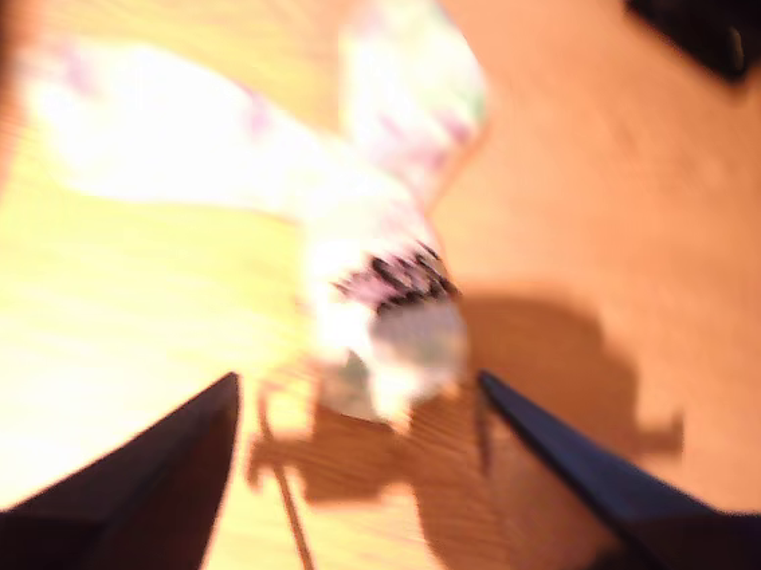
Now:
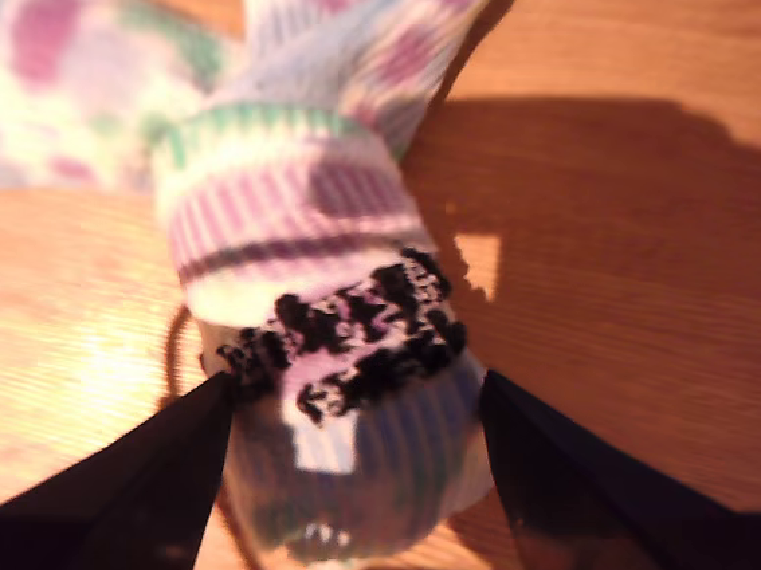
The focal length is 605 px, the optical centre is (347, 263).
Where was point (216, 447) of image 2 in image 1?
on the gripper
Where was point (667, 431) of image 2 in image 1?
[548, 366]
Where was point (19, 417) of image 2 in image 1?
[172, 336]
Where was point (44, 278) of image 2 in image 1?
[195, 255]
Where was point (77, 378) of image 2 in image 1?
[209, 315]
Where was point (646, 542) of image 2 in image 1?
on the gripper
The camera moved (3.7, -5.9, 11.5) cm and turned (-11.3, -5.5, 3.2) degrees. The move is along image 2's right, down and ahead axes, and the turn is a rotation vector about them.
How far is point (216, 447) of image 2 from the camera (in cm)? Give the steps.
Same point in image 1: it moves with the camera, so can't triangulate
Estimated depth: about 11.6 cm
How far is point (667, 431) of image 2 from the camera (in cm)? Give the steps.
Same point in image 1: (548, 366)
Lens distortion: small
Without the rotation = (548, 366) rotated by (11.3, 5.5, -3.2) degrees = (614, 234)
Shift in y = 234 - 431 = -197 px
Pixels from centre = 234 - 263 = -29 px
Depth = (focal length * move down - pixels from centre * move ahead) / shift = (605 * (-5.9) - (-29) * 11.5) / (-197) = (-3569.5 - (-333.5)) / (-197) = -3236 / (-197) = 16.4 cm
